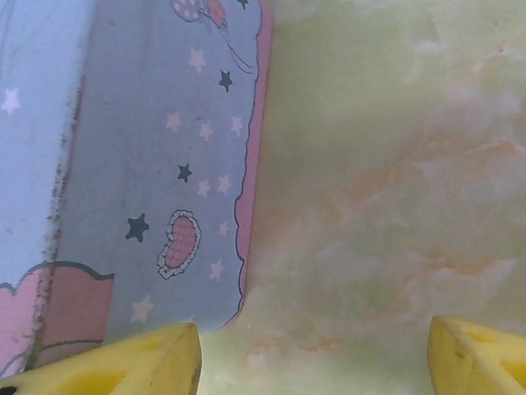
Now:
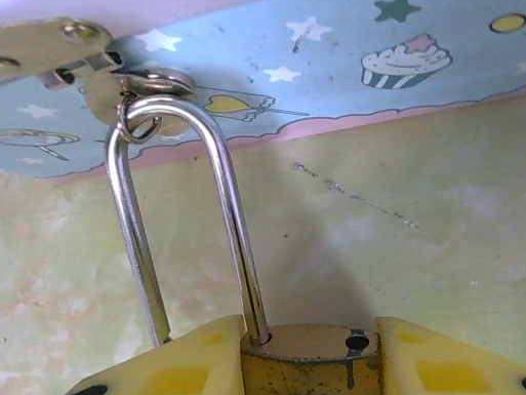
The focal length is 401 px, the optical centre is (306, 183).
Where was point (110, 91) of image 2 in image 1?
out of view
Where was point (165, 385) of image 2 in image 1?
on the gripper
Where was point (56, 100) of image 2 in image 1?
out of view
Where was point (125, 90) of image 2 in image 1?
out of view
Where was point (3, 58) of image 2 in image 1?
out of view
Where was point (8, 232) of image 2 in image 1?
out of view
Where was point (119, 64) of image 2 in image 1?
out of view
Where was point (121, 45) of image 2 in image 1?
out of view
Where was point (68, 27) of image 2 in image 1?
out of view
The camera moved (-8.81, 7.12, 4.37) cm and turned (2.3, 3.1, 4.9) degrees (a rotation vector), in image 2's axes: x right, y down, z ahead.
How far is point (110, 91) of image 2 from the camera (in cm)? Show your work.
Match in image 1: out of view, so can't triangulate
Depth ≈ 7.1 cm
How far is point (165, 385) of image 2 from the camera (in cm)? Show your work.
Match in image 1: it moves with the camera, so can't triangulate
Depth ≈ 6.8 cm
